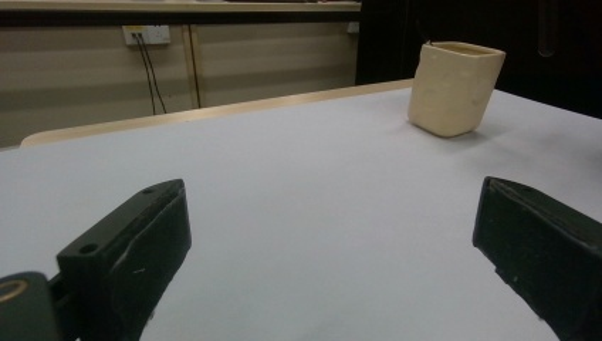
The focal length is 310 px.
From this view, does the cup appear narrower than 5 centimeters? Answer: No
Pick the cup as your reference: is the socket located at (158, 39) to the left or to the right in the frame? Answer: Left
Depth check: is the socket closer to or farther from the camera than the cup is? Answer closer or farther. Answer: Farther
